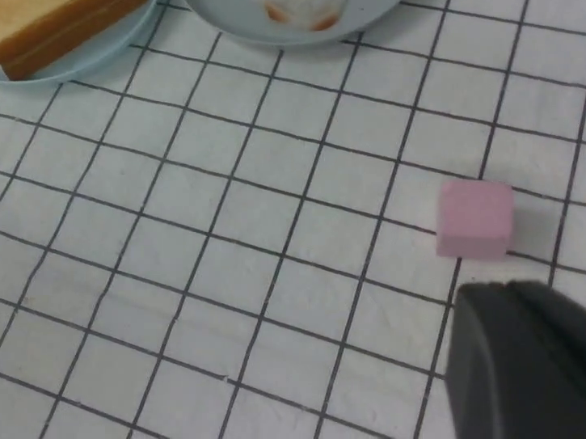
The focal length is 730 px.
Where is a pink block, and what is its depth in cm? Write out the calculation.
Location: (474, 219)
Opposite edges: (473, 257), (477, 180)
Size in the image = sqrt((477 - 473)^2 + (257 - 180)^2) = 77 px
Physical size ≈ 4.4 cm
Depth = focal length * physical size / size in the image = 730 * 4.4 / 77 = 41.7 cm
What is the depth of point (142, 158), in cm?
48.9
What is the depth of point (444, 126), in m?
0.46
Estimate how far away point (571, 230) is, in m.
0.42
